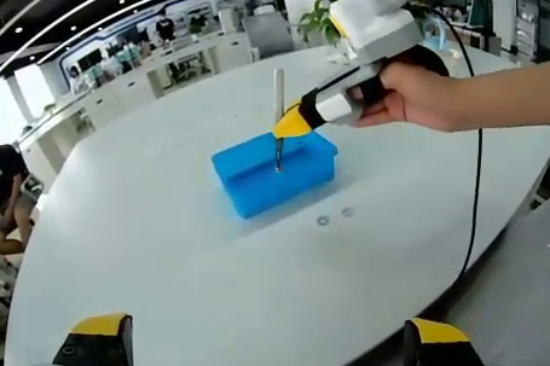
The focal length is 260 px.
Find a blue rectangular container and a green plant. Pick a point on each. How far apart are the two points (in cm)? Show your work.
Blue rectangular container: pixel (247, 173), depth ≈ 44.5 cm
Green plant: pixel (317, 21), depth ≈ 64.2 cm
Offset in the image plane ≈ 52.8 cm
Depth offset = 64.2 − 44.5 = 19.7 cm
Distance = √(offset in the image plane² + depth offset²) = √(52.8² + 19.7²) = 56.4 cm
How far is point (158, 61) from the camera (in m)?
2.30
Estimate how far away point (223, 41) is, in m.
2.33
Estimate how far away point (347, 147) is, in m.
0.45
